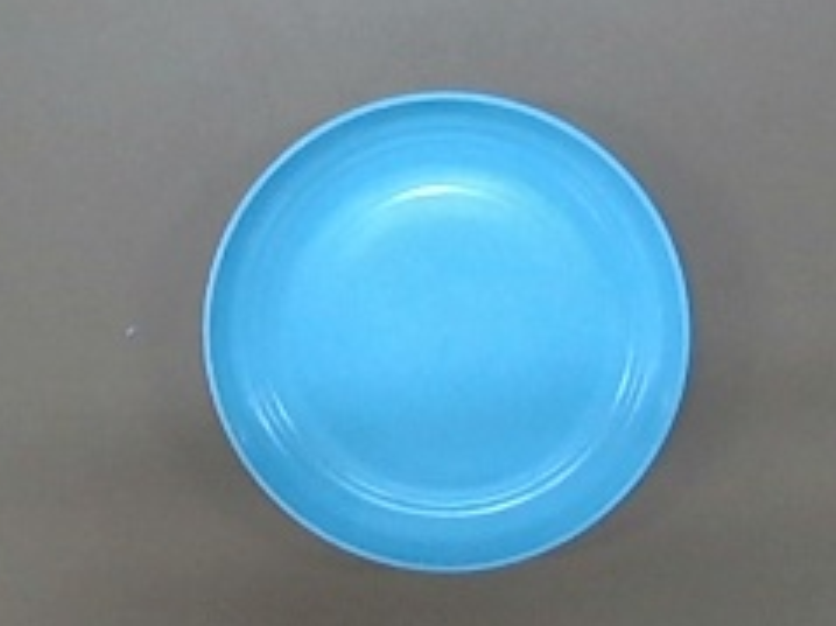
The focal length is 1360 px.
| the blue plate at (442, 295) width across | 19.6 cm |
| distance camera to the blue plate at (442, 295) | 56.7 cm |
